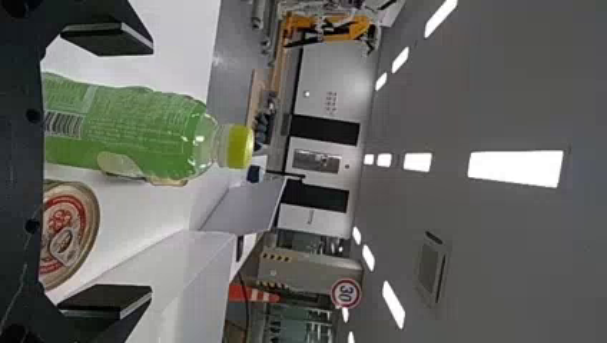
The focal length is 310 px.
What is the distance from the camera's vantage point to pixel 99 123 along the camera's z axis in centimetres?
18.8

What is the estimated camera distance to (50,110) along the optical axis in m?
0.190

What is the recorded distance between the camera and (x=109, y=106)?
0.190 meters

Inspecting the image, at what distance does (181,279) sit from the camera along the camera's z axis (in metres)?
0.333

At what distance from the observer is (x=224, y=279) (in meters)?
0.521

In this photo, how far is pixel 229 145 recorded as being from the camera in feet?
0.675

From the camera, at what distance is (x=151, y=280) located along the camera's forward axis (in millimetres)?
315

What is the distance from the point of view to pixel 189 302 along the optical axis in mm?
505
